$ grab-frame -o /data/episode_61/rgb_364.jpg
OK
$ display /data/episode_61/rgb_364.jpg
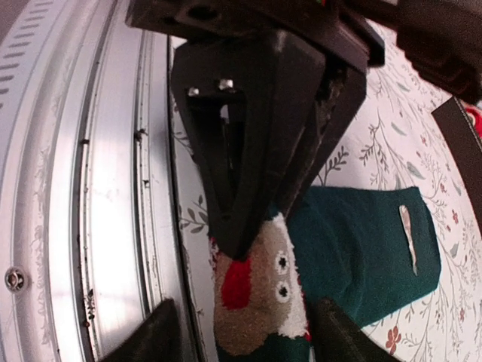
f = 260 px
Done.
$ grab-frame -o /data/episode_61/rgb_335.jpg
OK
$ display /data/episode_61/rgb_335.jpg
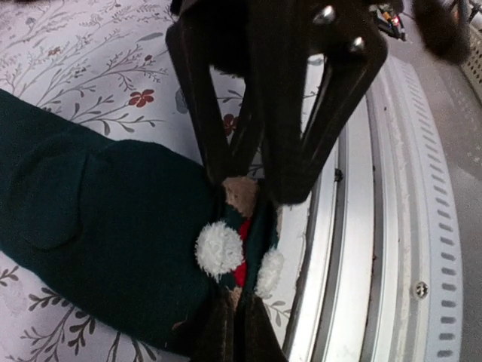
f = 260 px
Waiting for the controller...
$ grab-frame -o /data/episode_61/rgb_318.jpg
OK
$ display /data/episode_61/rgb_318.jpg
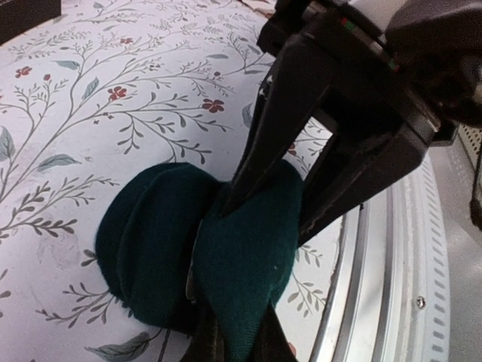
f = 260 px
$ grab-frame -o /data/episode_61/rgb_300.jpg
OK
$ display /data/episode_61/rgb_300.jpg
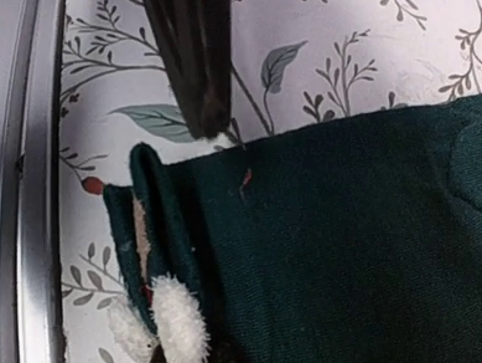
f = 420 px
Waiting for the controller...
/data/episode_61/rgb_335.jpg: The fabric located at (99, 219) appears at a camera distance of 0.103 metres.
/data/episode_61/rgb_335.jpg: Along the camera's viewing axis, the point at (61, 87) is 0.153 metres out.
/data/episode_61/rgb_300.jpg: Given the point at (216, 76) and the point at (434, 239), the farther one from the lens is the point at (434, 239).
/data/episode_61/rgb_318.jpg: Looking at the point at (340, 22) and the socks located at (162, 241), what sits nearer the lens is the point at (340, 22).
